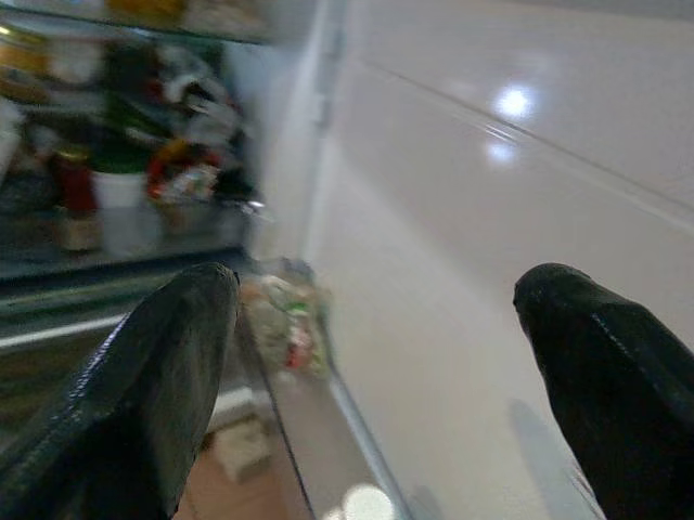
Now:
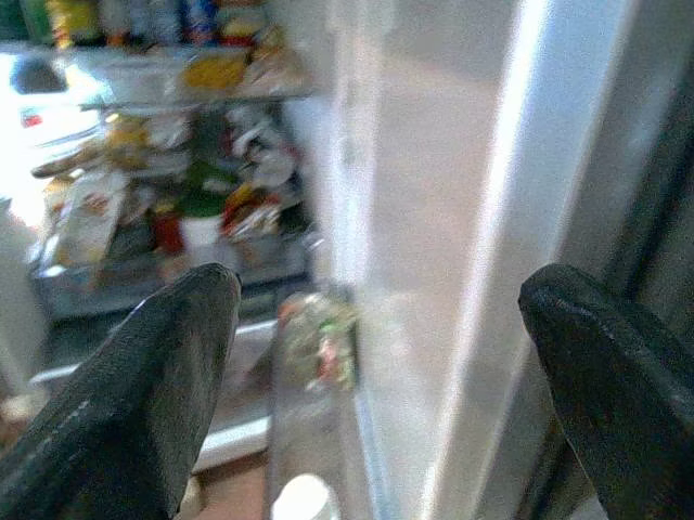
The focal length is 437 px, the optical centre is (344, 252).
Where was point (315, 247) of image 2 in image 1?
[260, 220]
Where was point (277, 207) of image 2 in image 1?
[215, 170]
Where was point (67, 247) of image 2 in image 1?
out of view
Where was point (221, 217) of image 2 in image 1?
[145, 175]
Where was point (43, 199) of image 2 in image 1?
out of view
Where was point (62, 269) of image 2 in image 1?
out of view
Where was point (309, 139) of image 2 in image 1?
[259, 96]
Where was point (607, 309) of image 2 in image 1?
on the gripper
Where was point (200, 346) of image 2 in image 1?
on the gripper
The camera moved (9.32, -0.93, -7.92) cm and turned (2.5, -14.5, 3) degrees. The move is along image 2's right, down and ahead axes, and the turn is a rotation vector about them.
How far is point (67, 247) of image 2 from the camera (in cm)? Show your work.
In image 1: out of view, so can't triangulate
Estimated depth ≈ 68.5 cm
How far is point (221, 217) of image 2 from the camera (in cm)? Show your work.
In image 1: (145, 175)
Lens distortion: small
Without the rotation = (145, 175) rotated by (-2.5, 14.5, -3) degrees = (265, 207)
Parallax in x = 265 - 221 = 44 px
Pixels from centre = 265 - 344 = -79 px
Depth = (focal length * move right - pixels from centre * move ahead) / parallax = (437 * 9.32 - (-79) * (-7.92)) / 44 = (4072.84 - 625.68) / 44 = 3447.16 / 44 = 78.3 cm
